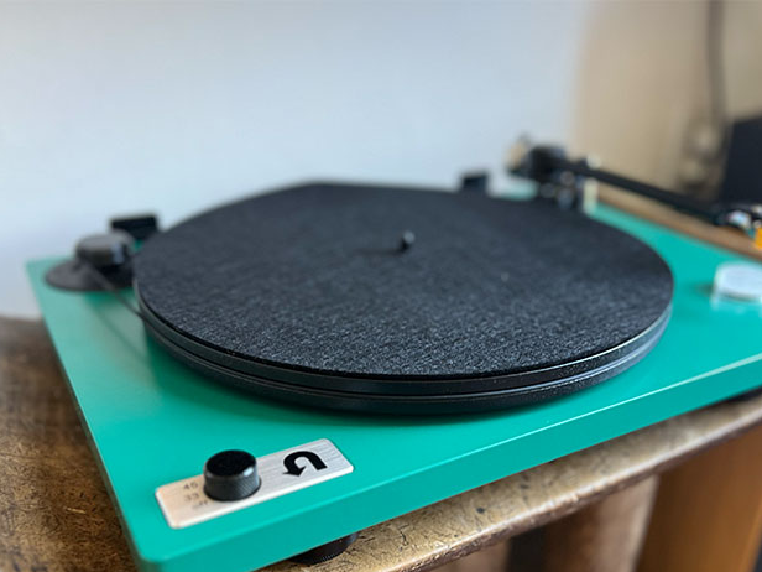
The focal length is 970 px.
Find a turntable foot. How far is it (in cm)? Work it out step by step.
Location: (324, 551)
Edge pixels: (296, 562), (358, 534)
Size in pixels = sqrt((358 - 296)^2 + (562 - 534)^2) = 68 px
Actual size: about 3.3 cm
Distance from the camera = focal length * actual size / size in pixels = 970 * 3.3 / 68 = 47.1 cm
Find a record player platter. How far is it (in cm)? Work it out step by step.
Location: (401, 296)
Edge pixels: (137, 289), (668, 307)
Size in pixels = sqrt((668 - 137)^2 + (307 - 289)^2) = 531 px
Actual size: about 29.8 cm
Distance from the camera = focal length * actual size / size in pixels = 970 * 29.8 / 531 = 54.4 cm
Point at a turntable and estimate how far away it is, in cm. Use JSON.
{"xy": [393, 355], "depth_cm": 48.1}
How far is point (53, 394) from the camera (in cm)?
58.4
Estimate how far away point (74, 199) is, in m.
0.738
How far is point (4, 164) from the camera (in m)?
0.697
